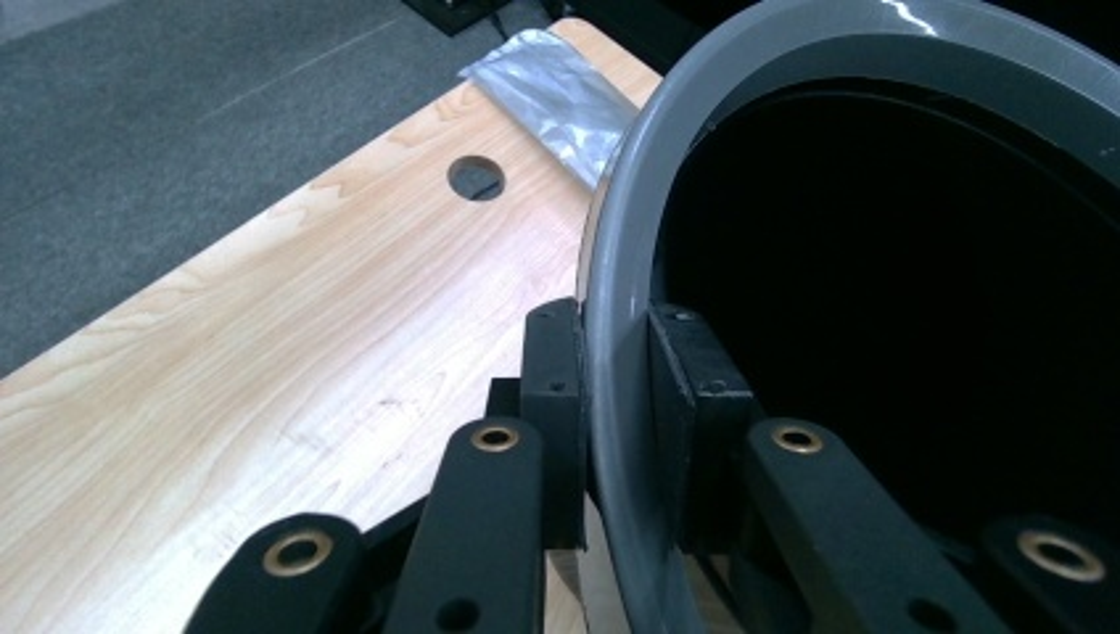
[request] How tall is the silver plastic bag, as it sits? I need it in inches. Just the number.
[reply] 1.5
